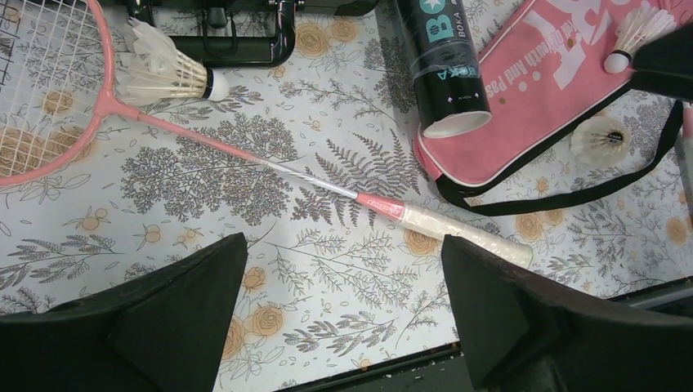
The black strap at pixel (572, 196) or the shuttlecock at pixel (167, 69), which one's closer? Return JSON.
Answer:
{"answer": "shuttlecock"}
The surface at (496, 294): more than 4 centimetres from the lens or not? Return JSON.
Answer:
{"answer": true}
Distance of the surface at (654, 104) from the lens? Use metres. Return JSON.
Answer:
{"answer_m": 0.520}
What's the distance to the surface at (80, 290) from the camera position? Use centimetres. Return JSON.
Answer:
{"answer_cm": 27.6}
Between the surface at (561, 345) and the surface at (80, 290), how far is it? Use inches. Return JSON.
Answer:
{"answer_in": 13.1}
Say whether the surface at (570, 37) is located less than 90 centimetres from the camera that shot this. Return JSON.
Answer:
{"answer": true}
